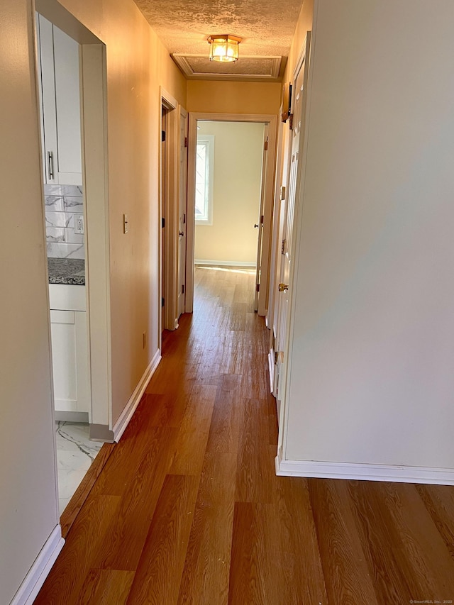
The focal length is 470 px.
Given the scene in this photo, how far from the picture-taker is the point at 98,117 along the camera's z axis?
2.23 meters

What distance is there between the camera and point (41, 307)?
5.33 feet

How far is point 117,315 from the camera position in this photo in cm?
260

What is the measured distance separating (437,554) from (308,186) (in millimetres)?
1611

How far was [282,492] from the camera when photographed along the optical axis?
2248 millimetres

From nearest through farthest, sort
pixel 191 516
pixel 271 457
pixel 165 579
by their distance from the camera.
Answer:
pixel 165 579
pixel 191 516
pixel 271 457

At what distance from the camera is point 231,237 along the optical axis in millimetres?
8188

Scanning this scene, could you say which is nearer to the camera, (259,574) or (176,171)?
(259,574)

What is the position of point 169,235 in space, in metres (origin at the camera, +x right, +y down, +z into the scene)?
(-0.55, -0.64, 4.44)

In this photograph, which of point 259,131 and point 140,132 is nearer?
point 140,132

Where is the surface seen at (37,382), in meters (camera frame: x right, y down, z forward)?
(-0.65, 0.28, 1.62)

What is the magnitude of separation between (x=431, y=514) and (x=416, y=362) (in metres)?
0.68

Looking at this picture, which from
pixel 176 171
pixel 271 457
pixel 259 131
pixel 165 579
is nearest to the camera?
pixel 165 579

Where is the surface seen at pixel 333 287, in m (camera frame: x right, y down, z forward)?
(0.49, -0.07, 2.17)

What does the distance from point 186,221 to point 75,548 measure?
3598 mm

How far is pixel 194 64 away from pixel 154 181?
130 cm

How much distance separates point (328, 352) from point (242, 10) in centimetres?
200

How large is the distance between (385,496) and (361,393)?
492 mm

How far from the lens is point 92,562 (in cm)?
178

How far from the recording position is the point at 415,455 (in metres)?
2.34

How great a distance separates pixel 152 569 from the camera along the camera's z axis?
1765mm

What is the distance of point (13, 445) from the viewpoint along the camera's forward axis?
1469 mm

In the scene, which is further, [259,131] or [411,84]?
[259,131]
